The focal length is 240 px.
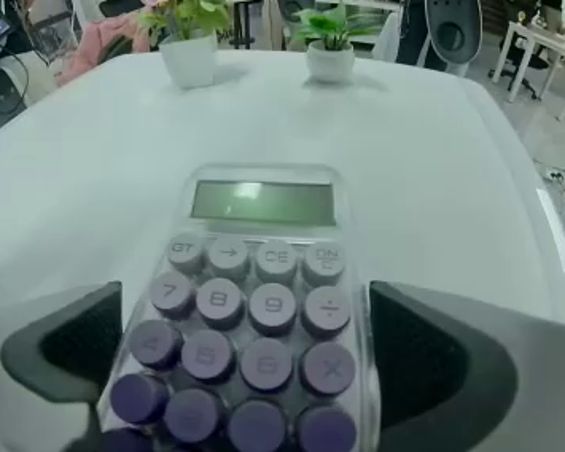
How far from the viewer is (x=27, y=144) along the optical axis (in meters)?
0.212

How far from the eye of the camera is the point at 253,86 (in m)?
0.267

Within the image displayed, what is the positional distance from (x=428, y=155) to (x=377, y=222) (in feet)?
0.319

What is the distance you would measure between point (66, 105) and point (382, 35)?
213.4 centimetres

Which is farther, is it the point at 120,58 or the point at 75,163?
the point at 120,58

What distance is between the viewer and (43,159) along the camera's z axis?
7.53 inches

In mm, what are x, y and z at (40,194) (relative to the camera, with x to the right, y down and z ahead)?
(-229, -17, 162)

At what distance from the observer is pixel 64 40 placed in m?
2.302

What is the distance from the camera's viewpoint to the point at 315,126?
0.710ft

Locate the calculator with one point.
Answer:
(261,201)

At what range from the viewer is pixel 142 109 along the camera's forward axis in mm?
244

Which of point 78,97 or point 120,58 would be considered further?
point 120,58

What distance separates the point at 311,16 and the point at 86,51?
6.464 feet

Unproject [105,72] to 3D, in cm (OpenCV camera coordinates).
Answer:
(-37.5, -31.5, 35.7)

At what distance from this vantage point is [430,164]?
7.47 inches

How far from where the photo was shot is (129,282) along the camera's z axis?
128 mm

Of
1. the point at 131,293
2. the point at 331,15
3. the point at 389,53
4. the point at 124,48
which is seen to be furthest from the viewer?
the point at 389,53

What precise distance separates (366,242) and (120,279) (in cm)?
15.2
